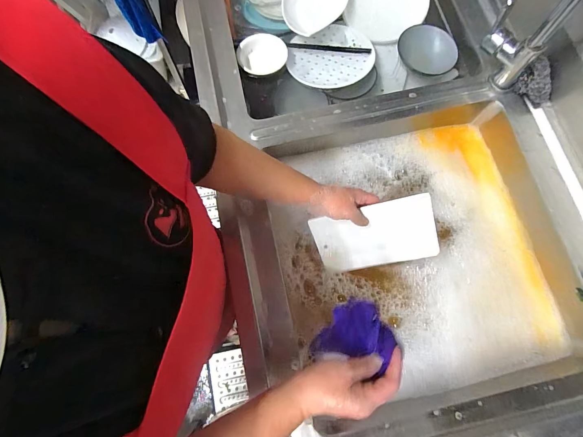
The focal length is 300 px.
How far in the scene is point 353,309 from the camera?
0.446 m

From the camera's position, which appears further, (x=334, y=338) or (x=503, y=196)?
(x=503, y=196)

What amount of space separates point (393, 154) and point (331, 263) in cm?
28.2

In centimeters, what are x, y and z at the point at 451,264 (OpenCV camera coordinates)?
(32.3, 9.3, 60.9)

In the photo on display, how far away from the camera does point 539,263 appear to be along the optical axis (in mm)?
612

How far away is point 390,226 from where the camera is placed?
1.831 ft

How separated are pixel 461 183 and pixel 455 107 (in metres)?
0.156

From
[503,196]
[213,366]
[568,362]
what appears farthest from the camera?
[213,366]

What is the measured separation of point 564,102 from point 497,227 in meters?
0.263

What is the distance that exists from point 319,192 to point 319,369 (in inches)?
10.24

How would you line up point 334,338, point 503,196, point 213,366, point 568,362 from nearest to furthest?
1. point 334,338
2. point 568,362
3. point 503,196
4. point 213,366

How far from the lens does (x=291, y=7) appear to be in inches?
28.31

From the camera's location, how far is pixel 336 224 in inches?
22.34

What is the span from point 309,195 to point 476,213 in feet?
1.271

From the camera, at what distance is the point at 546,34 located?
49.7 centimetres

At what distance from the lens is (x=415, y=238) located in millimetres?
557

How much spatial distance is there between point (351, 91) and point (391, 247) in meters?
0.350

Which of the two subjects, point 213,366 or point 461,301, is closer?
point 461,301

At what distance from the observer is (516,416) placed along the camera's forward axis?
465mm

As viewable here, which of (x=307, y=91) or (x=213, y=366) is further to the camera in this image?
(x=213, y=366)

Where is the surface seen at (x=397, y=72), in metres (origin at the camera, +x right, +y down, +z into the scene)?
(0.245, -0.337, 0.699)

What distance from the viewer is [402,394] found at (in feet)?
1.776

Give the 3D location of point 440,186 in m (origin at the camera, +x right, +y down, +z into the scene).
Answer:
(0.318, -0.068, 0.647)
